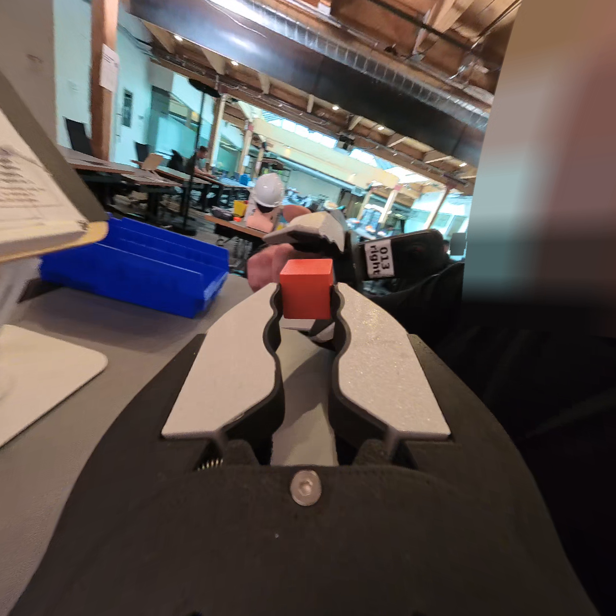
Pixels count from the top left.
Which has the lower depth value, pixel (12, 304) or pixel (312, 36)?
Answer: pixel (12, 304)
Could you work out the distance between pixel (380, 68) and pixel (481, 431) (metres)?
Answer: 4.27 metres
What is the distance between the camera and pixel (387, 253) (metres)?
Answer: 0.27 metres
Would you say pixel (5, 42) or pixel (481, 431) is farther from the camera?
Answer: pixel (5, 42)
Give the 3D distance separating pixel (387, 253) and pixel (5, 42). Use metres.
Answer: 7.96 metres
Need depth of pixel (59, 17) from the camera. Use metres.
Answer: 4.38 metres
